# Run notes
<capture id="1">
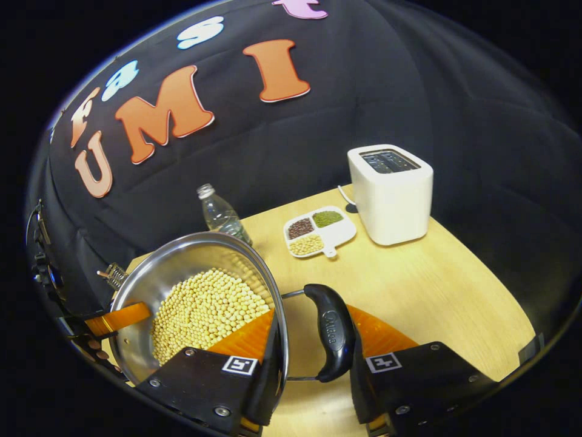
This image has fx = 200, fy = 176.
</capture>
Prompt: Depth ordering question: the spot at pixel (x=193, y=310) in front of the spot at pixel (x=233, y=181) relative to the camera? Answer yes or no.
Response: Yes.

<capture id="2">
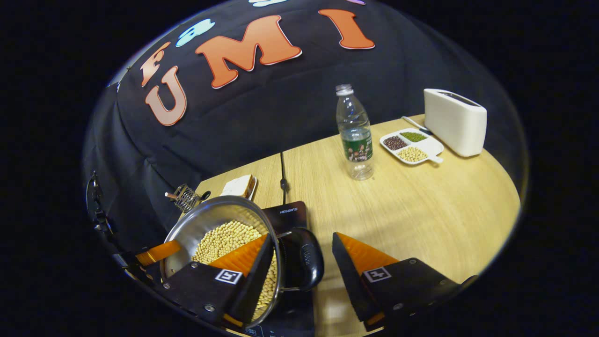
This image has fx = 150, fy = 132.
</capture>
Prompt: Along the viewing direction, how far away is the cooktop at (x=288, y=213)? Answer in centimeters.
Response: 24.6 cm.

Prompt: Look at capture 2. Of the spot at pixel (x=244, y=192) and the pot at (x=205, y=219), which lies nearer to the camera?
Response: The pot at (x=205, y=219).

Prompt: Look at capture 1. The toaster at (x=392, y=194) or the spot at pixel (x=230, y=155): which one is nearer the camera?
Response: The toaster at (x=392, y=194).

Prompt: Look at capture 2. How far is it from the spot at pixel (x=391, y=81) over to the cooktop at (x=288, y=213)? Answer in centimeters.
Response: 67.4 cm.

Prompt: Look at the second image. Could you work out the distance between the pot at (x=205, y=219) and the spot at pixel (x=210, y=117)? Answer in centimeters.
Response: 45.9 cm.

